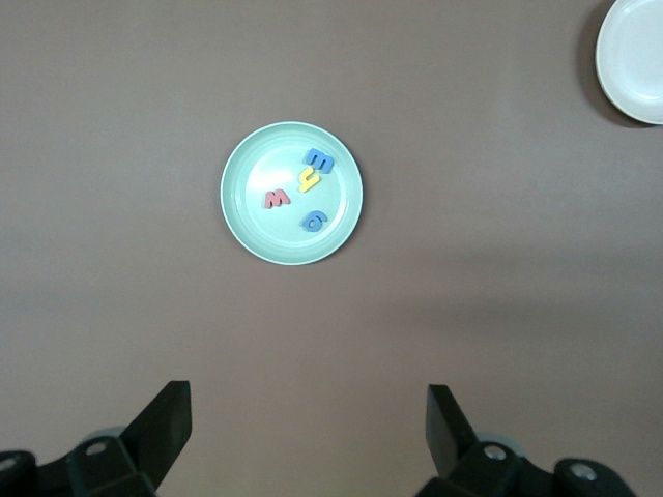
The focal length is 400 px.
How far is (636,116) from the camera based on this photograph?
55.3 centimetres

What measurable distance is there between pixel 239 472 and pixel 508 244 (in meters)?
0.553

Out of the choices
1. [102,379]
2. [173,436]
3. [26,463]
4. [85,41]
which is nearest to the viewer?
[26,463]

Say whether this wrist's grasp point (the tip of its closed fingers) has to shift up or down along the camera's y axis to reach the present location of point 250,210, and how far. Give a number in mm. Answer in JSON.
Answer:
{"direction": "up", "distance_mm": 124}

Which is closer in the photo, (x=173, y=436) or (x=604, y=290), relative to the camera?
(x=173, y=436)

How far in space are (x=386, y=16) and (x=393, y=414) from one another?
0.590 m

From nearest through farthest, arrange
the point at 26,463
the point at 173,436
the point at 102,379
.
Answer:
the point at 26,463 → the point at 173,436 → the point at 102,379

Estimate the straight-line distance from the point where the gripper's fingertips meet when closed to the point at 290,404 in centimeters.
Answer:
50.0

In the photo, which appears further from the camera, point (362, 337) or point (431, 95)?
point (362, 337)

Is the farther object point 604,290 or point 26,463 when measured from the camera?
point 604,290

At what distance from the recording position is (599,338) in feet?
2.006

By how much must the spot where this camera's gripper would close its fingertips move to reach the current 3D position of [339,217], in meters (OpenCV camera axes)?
(0.017, -0.113, 0.418)

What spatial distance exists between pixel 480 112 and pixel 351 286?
31.2 cm

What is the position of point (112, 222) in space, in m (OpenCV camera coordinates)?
(-0.332, -0.046, 0.596)

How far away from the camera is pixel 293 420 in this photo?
0.632 metres

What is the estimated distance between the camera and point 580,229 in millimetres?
590

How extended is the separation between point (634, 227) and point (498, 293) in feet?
0.725

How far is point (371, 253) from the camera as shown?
59.7 centimetres

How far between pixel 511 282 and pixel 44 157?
0.716m

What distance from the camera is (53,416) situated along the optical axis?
0.634 metres

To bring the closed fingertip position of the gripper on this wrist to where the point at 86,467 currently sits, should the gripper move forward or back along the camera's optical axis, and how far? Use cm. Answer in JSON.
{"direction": "back", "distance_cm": 6.6}

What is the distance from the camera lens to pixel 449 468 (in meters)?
0.120

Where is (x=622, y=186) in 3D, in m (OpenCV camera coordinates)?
(0.420, -0.097, 0.582)

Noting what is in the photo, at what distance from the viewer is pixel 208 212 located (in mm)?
592

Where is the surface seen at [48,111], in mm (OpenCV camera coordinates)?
(-415, -205, 577)

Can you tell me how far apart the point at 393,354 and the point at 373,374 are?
44mm

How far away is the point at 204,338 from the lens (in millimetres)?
616
